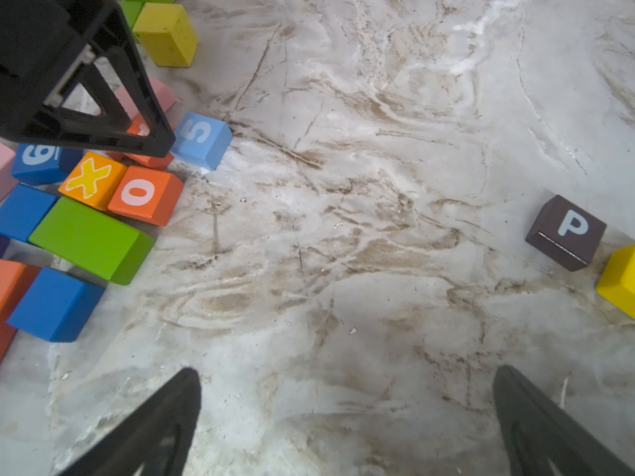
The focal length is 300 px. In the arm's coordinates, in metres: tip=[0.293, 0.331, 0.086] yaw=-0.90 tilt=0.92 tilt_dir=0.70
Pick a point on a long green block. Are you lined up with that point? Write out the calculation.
Long green block: at (78, 233)
Spot straight below the gripper: (354, 378)
Error right in the picture ≈ -0.157 m
Error up in the picture ≈ 0.069 m
Picture right, in the arm's axes = (cos(yaw), sin(yaw)) = (cos(-0.90), sin(-0.90)) = (0.622, -0.783)
Picture up, in the arm's axes = (-sin(yaw), cos(yaw)) = (0.783, 0.622)
Move = error right · picture right + error up · picture up = -0.157 · (0.622, -0.783) + 0.069 · (0.783, 0.622) = (-0.044, 0.166) m
Goal = tip + move = (0.293, 0.331) + (-0.044, 0.166) = (0.249, 0.497) m
Distance to move = √((-0.044)² + 0.166²) = 0.172 m
Lined up (within 0.02 m)? 0.172 ≥ 0.02, so no
